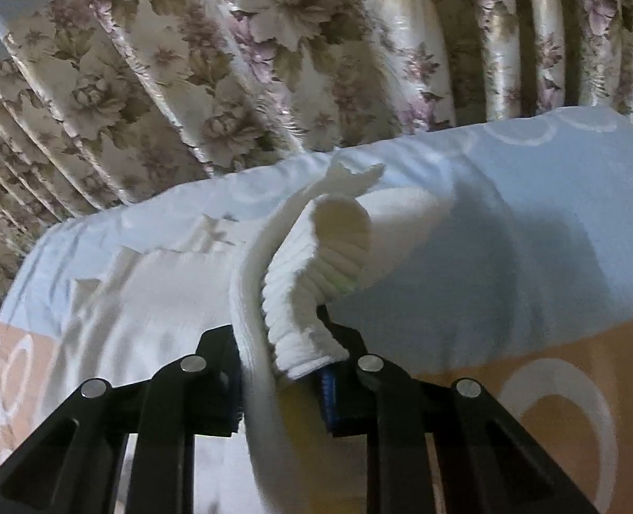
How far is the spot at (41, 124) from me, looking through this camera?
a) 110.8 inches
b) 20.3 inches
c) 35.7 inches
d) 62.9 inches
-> b) 20.3 inches
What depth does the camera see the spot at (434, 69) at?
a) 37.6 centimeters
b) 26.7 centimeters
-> a) 37.6 centimeters
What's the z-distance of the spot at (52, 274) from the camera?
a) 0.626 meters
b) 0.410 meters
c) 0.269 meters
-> b) 0.410 meters
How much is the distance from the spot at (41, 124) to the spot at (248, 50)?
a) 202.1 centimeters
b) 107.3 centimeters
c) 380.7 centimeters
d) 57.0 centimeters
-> d) 57.0 centimeters
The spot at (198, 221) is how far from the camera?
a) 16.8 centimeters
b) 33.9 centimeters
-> b) 33.9 centimeters
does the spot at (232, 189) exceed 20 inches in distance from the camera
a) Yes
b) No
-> b) No
